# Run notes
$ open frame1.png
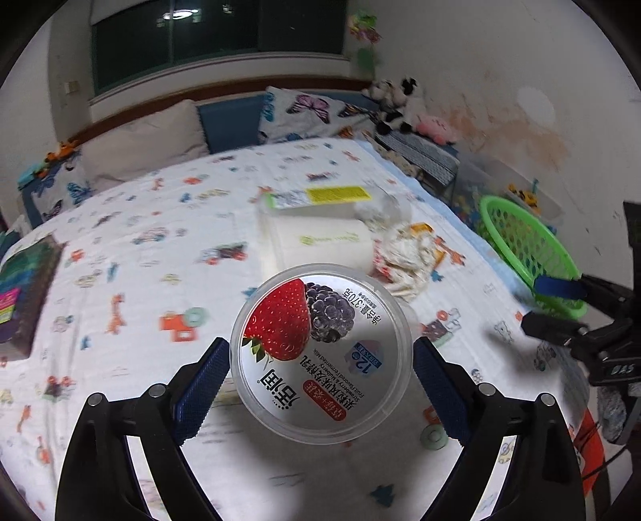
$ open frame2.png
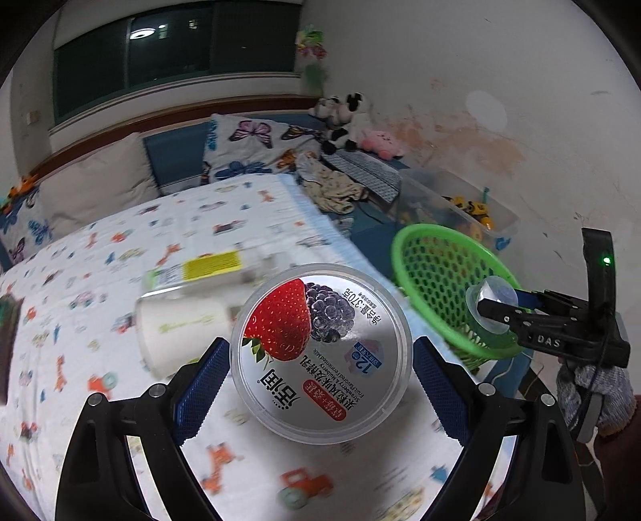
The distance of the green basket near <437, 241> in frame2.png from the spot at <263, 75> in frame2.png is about 187 centimeters.
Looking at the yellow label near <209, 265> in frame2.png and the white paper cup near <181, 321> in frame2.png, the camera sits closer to the white paper cup.
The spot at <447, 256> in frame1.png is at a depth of 26 centimeters.
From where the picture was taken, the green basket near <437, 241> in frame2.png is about 42 centimeters away.
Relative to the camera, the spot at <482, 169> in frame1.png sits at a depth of 84 centimeters.
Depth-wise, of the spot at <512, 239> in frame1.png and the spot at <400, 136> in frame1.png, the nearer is the spot at <512, 239> in frame1.png.
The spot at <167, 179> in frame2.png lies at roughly 95 centimeters from the camera.
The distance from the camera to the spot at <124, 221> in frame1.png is 28 centimeters.
